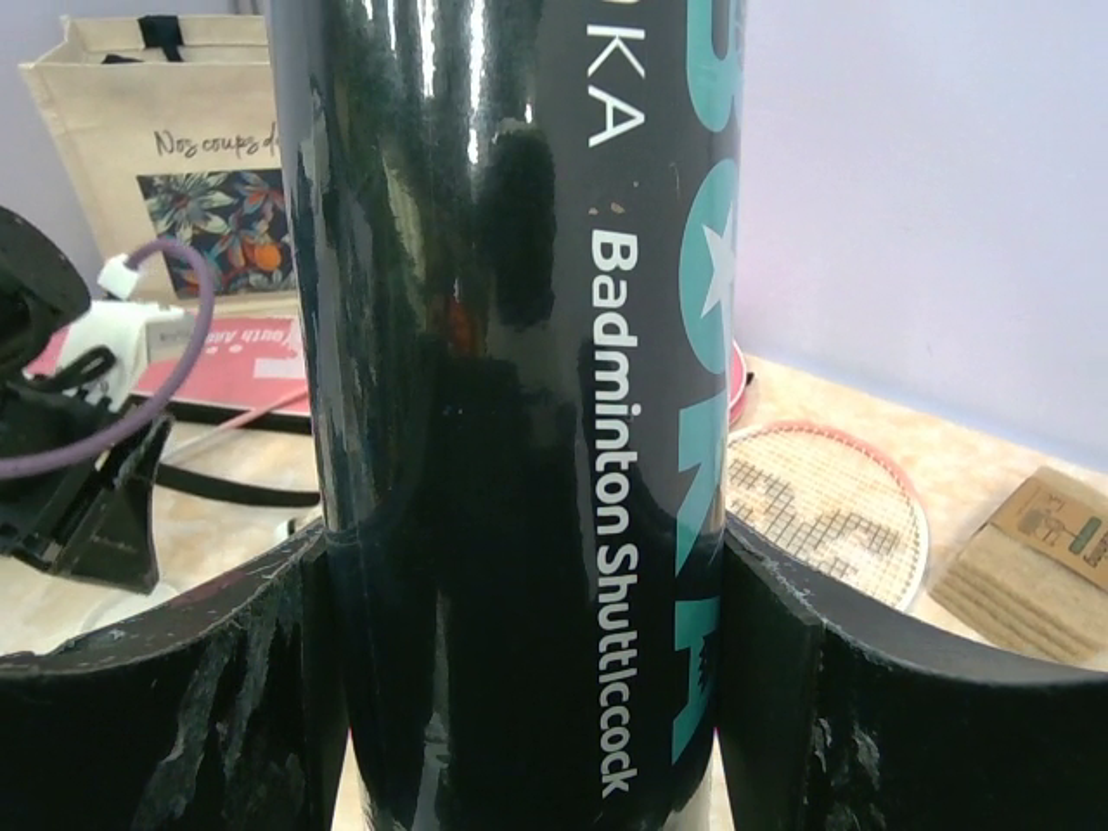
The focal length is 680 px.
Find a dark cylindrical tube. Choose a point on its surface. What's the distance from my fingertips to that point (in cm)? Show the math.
Where the fingertips would meet: pixel (536, 513), depth ≈ 14.9 cm
Dark cylindrical tube: pixel (513, 173), depth ≈ 7.5 cm
Forward = object depth − fingertip depth = 7.5 − 14.9 = -7.4 cm
Right of the fingertips ≈ -0.1 cm
Down from the fingertips ≈ -4.8 cm
Total distance = √(forward² + right² + down²) = √((-7.4)² + (-0.1)² + (-4.8)²) = 8.8 cm
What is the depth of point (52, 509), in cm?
33.4
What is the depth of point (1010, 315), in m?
0.60
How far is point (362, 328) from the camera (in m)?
0.08
